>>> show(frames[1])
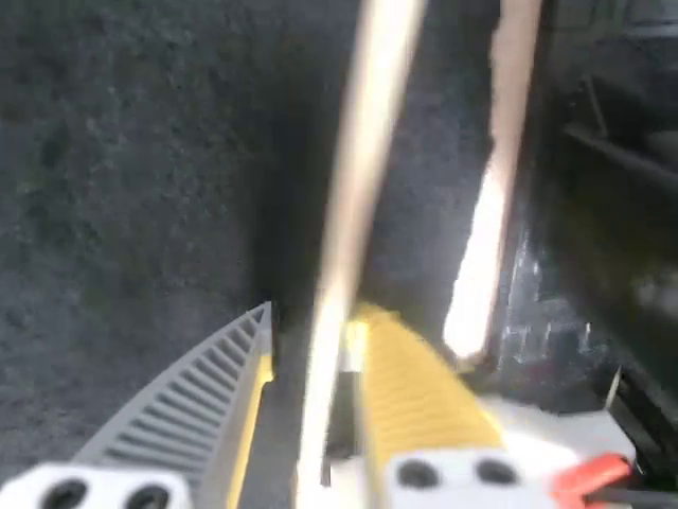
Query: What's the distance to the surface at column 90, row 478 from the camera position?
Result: 7.0 centimeters
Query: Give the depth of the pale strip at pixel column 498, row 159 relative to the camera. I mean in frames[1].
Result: 13.1 centimeters
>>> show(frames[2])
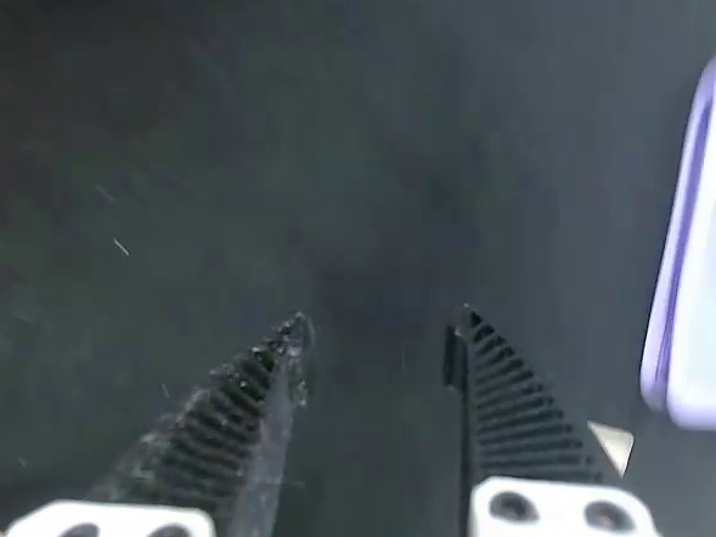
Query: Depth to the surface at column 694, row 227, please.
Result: 29.6 centimeters
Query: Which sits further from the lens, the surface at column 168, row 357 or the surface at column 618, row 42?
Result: the surface at column 618, row 42
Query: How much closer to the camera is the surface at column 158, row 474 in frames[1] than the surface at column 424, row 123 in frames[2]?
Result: 16.4 centimeters
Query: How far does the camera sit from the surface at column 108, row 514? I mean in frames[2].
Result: 7.5 centimeters
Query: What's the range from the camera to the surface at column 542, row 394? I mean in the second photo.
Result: 10.3 centimeters
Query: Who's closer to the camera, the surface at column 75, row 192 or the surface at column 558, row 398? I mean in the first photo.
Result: the surface at column 75, row 192
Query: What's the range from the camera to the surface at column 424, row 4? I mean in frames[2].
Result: 23.1 centimeters
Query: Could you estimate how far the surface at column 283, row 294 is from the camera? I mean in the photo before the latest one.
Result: 13.6 centimeters
